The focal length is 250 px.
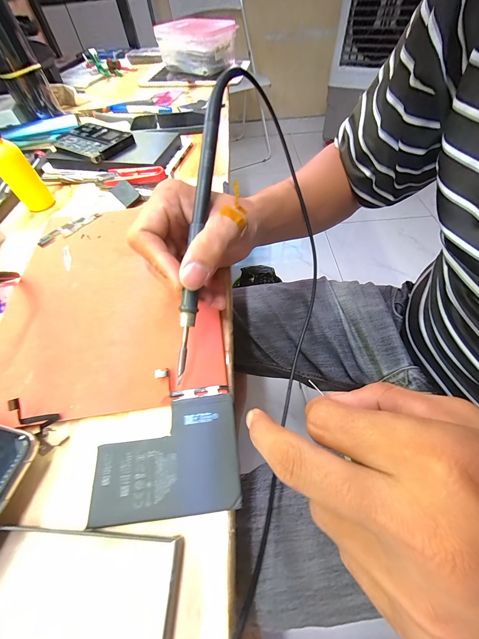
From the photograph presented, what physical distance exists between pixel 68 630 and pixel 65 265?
0.27m

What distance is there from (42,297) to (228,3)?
1634 millimetres

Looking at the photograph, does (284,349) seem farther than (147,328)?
Yes

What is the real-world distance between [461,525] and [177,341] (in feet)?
0.59

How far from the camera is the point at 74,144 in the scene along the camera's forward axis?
364 millimetres

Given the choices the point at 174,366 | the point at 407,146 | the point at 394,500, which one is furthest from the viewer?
the point at 407,146

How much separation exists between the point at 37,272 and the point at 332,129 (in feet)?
6.53

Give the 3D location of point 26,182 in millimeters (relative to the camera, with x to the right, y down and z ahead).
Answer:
(-257, -165, 303)

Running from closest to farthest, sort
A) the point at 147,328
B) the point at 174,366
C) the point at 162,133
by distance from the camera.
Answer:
the point at 174,366 → the point at 147,328 → the point at 162,133

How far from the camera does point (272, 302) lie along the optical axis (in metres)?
0.45

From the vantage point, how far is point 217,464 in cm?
15.7

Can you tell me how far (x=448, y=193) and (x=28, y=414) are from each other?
0.37m

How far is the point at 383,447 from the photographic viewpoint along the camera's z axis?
88mm

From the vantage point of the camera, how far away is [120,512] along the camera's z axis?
0.14m

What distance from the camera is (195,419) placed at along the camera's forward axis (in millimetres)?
169

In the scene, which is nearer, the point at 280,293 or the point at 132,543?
the point at 132,543

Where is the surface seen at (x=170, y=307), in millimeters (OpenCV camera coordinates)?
(-62, -10, 223)

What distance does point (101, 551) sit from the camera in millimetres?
130

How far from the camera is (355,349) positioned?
378 mm

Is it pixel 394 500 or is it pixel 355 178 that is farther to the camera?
pixel 355 178

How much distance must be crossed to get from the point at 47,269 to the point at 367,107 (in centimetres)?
37.9

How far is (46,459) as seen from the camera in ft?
0.55

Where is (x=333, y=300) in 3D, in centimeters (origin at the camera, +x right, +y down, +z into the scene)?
(15.7, -3.1, 41.8)
